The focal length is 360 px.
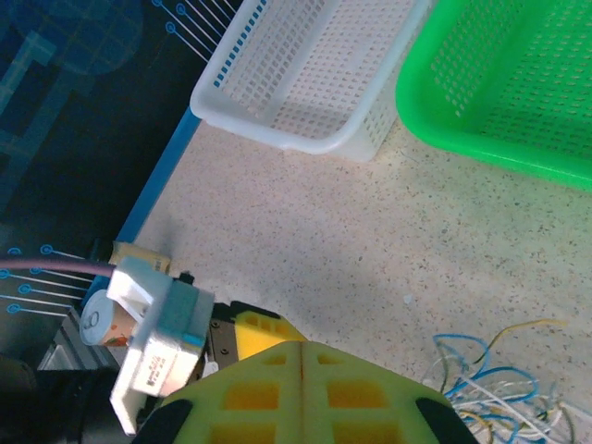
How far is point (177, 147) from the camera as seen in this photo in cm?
65.0

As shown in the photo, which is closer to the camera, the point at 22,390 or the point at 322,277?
the point at 22,390

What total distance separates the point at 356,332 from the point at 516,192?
18.9 centimetres

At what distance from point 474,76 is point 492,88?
25 mm

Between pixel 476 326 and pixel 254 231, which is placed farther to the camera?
pixel 254 231

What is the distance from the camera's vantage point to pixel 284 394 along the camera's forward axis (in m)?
0.07

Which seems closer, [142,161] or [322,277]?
[322,277]

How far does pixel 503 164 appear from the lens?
9.30 inches

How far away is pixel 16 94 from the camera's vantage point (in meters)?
0.50

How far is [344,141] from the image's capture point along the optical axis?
297 millimetres

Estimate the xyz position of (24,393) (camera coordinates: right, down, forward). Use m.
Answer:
(-0.138, 0.085, 0.182)

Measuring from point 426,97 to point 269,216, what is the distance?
234 millimetres

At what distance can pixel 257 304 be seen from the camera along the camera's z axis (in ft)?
1.38

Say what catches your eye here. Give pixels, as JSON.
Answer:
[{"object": "wires", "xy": [499, 389]}]

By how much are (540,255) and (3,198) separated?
0.68 m

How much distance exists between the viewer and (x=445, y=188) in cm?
34.5

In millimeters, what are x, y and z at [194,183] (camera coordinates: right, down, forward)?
(-162, -66, 570)

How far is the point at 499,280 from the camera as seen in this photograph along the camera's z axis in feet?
0.97
